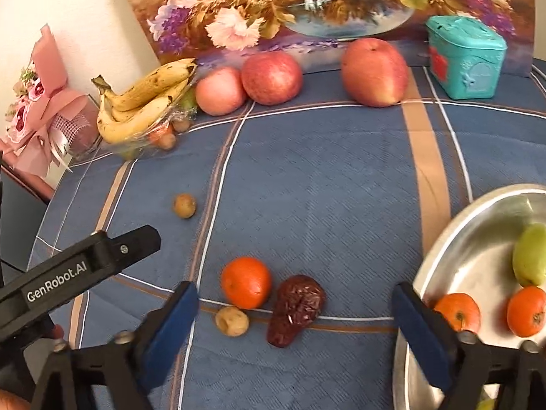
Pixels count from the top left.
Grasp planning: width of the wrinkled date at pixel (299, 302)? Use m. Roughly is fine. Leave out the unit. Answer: 0.03
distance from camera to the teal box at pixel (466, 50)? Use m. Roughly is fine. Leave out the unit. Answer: 0.17
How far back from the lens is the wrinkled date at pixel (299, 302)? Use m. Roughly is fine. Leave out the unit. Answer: 0.16
